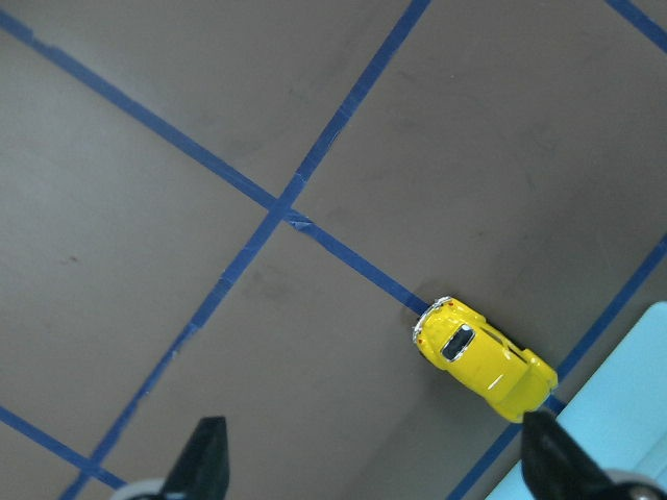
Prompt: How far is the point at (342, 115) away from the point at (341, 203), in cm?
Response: 5.9 cm.

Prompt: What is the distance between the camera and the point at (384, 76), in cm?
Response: 31.7 cm.

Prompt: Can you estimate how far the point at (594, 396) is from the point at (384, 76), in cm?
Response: 26.7 cm.

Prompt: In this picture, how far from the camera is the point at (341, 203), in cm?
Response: 33.1 cm.

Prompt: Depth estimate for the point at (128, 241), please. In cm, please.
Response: 33.2 cm.

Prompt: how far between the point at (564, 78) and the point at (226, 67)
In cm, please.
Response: 22.4 cm.

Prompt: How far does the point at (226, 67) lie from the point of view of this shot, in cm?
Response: 31.3 cm.

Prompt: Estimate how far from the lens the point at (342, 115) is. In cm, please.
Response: 32.1 cm.

